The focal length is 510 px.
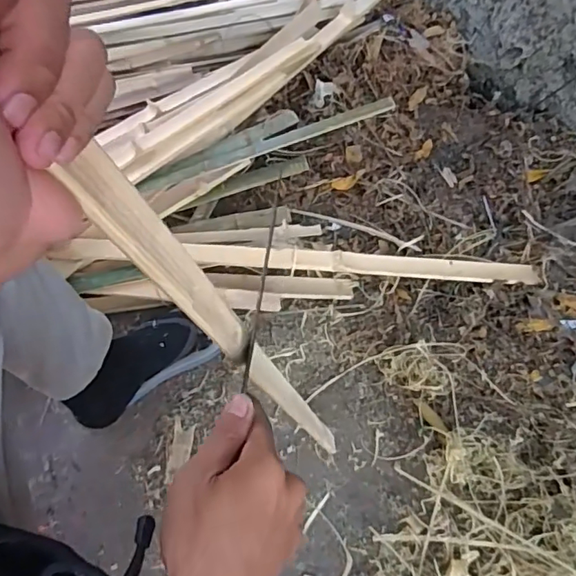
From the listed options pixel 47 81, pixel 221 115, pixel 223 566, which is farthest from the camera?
pixel 221 115

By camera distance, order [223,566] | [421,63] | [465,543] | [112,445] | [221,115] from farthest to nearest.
[421,63] → [221,115] → [112,445] → [465,543] → [223,566]

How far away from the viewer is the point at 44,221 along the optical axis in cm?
20.7

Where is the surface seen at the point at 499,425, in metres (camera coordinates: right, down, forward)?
(0.300, 0.195, 0.711)

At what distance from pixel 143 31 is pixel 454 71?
0.570 meters

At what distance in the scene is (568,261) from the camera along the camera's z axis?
73.8 centimetres

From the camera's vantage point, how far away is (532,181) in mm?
848

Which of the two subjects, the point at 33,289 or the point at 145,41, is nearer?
the point at 33,289

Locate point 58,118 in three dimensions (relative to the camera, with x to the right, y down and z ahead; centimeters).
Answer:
(-8.3, -6.1, 19.0)

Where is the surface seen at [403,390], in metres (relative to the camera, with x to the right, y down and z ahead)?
(0.172, 0.152, 0.748)

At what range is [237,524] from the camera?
11.33 inches

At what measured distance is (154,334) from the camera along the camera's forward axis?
28.98 inches

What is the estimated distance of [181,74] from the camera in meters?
0.941

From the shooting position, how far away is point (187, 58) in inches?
38.07

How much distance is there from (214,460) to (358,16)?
0.881m

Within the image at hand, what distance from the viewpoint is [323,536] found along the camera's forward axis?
692mm

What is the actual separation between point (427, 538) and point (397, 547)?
0.137ft

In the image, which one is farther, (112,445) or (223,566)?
(112,445)

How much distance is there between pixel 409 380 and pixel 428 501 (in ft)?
0.554

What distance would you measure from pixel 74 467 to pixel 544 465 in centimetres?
65.2

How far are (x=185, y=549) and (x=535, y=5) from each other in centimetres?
92.6

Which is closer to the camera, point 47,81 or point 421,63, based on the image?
point 47,81

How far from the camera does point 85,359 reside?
63.0cm
